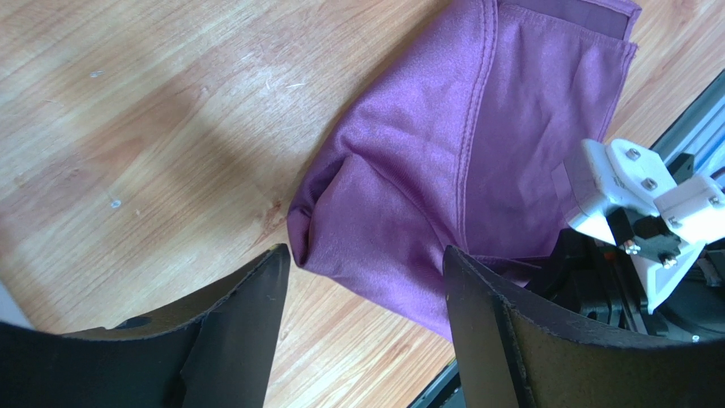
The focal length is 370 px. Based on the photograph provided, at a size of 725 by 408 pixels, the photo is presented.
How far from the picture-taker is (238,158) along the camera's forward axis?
0.15 meters

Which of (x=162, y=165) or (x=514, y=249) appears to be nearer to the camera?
(x=162, y=165)

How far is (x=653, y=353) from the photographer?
43 millimetres

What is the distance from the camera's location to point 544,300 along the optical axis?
0.09 m

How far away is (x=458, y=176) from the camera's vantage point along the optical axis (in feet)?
0.72

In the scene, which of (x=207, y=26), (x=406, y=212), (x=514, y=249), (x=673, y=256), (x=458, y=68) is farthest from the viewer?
(x=514, y=249)

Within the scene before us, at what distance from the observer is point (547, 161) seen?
266 mm

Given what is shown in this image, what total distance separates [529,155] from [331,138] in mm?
153

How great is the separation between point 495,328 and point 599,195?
0.09 metres

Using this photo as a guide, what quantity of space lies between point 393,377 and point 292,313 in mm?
111

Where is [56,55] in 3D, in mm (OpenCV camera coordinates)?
(-95, -46, 111)

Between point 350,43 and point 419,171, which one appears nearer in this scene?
point 350,43

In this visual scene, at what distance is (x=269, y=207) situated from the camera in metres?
0.17

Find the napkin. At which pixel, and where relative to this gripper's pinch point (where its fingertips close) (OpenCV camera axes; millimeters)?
(511, 127), offset (91, -69, 82)

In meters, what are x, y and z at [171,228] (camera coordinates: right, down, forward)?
(-0.079, 0.008, 0.146)

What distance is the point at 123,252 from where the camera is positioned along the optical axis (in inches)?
5.53

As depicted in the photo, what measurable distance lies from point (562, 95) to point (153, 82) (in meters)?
0.24

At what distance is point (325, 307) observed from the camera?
205 millimetres
